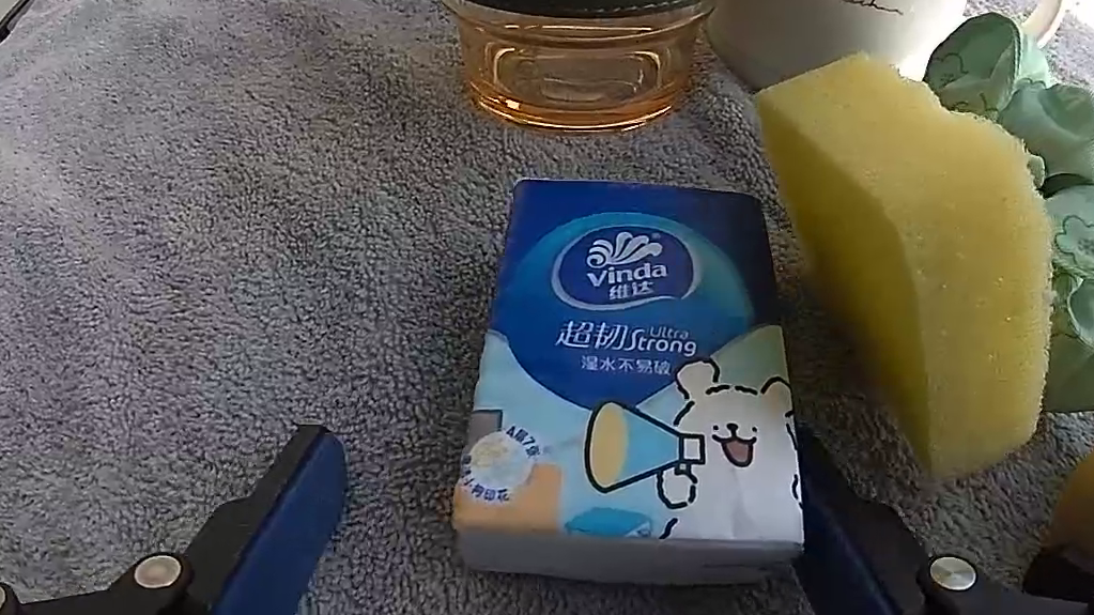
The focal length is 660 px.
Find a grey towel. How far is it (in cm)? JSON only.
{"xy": [214, 205], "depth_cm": 16.6}
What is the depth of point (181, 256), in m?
0.154
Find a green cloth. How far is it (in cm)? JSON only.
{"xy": [986, 71], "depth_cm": 11.8}
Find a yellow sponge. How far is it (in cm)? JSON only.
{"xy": [915, 205], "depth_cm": 8.2}
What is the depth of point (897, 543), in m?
0.075
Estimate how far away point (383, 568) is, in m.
0.106
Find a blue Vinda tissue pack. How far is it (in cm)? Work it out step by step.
Pixel: (630, 428)
Edge pixels: (479, 374), (789, 391)
Size in the image = √((789 - 479)² + (391 - 374)²) = 310 px
Real size ≈ 4.9 cm
Depth = focal length × real size / size in the image = 660 × 4.9 / 310 = 10.4 cm
